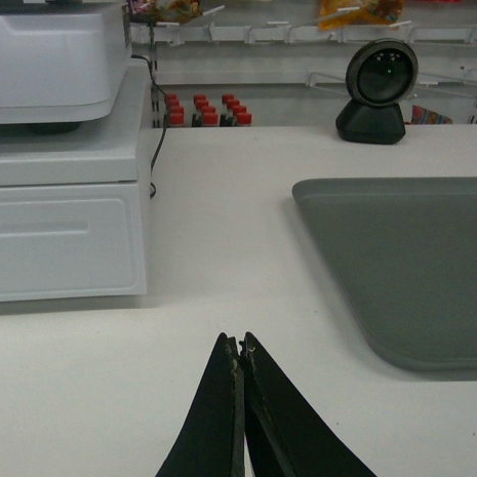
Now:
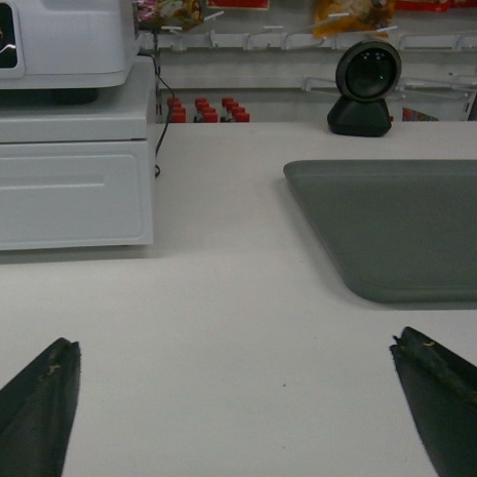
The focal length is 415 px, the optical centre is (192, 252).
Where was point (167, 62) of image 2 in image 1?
[164, 56]
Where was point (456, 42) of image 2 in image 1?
[470, 34]
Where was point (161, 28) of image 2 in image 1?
[157, 23]
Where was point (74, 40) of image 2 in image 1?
[47, 66]
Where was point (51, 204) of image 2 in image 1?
[27, 254]
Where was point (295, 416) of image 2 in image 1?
out of view
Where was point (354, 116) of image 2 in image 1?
[365, 122]
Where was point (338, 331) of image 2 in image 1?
[363, 413]
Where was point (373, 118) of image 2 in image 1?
[386, 124]
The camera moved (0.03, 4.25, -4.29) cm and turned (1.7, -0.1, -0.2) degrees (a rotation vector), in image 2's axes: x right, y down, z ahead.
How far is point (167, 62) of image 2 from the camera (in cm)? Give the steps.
Match in image 1: (164, 56)
Lens distortion: small
Corrected for the turn = (164, 56) rotated by (-1.7, 0.1, 0.2) degrees = (166, 71)
Disparity in y = 71 - 62 = 9 px, too small to triangulate
Estimated depth ≈ 109.9 cm
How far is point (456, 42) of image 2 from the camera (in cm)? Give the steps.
Match in image 1: (470, 34)
Lens distortion: too large to triangulate
Estimated depth ≈ 108.6 cm
